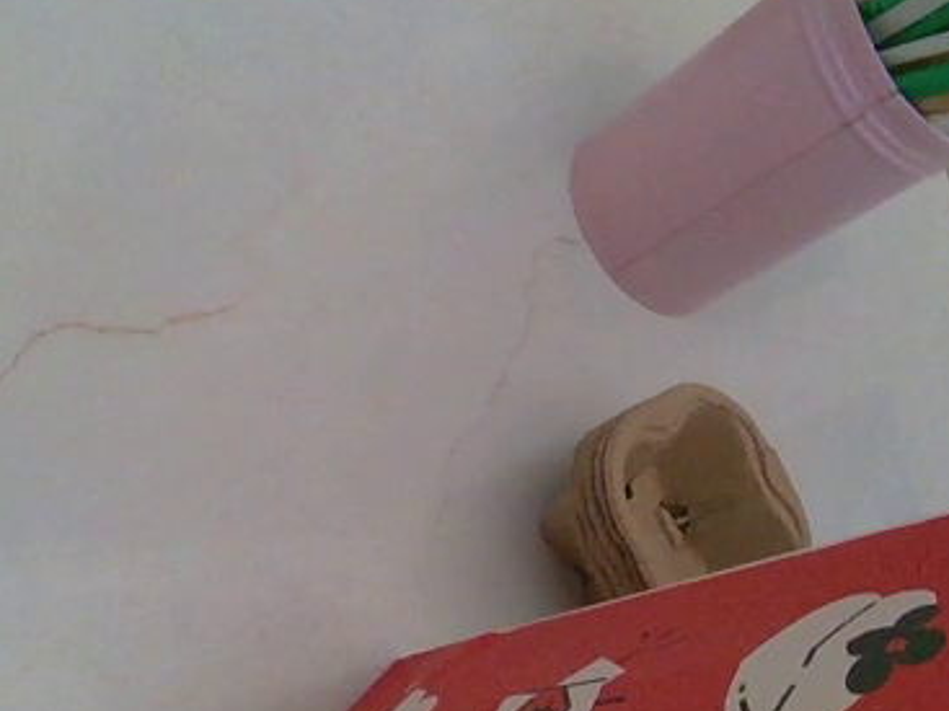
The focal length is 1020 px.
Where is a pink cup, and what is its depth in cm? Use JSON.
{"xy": [779, 130], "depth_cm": 41.1}
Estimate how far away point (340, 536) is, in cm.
36.3
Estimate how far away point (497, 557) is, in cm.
40.4
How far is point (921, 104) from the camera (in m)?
0.379
